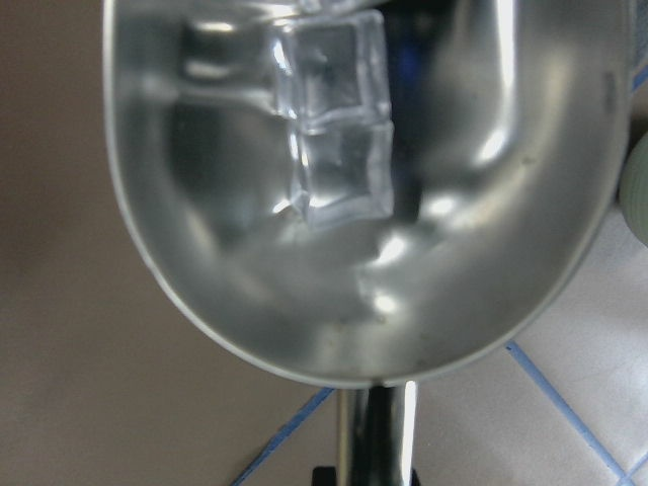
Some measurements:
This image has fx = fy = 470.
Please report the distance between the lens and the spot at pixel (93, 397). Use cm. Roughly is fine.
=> approximately 31 cm
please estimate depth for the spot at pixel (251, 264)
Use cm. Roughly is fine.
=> approximately 18 cm
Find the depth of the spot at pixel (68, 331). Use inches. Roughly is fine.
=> approximately 12 in
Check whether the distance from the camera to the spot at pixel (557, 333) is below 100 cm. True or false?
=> true
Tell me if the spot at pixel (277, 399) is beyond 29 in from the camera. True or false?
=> false
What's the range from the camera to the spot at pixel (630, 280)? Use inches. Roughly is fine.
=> approximately 18 in
